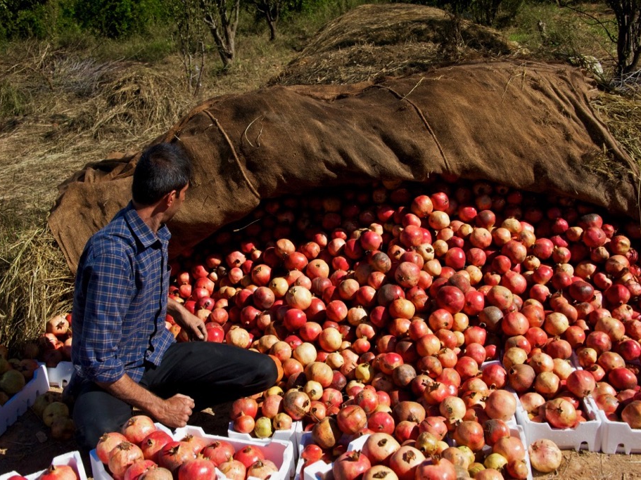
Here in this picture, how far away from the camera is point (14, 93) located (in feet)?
34.7

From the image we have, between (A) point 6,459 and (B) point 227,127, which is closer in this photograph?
(A) point 6,459

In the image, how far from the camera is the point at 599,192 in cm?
394

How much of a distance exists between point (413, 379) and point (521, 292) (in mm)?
1086

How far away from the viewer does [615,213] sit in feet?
13.3

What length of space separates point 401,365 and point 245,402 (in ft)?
2.97

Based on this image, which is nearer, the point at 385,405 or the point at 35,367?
the point at 385,405

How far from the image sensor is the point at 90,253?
263cm

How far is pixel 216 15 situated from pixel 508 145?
10.4m

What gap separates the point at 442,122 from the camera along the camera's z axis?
4.07 m

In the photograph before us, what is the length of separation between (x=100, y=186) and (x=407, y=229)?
2285mm

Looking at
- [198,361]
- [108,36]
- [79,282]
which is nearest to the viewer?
[79,282]

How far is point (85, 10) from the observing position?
16683 millimetres

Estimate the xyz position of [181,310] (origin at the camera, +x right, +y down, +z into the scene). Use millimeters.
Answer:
(-834, 423, 3436)

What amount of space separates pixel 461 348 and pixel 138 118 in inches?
283

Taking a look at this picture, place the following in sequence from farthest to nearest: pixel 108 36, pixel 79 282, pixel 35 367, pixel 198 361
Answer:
pixel 108 36 > pixel 35 367 > pixel 198 361 > pixel 79 282

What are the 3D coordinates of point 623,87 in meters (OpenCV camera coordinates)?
(2.75, -1.39, 5.28)

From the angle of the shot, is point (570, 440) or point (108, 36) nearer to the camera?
point (570, 440)

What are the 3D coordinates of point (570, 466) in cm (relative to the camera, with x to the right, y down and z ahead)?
(125, 114, 291)

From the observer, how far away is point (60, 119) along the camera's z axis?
32.4ft

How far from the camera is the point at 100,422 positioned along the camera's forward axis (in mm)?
2834

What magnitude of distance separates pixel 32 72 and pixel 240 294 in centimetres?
990

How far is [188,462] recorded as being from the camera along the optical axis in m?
2.43
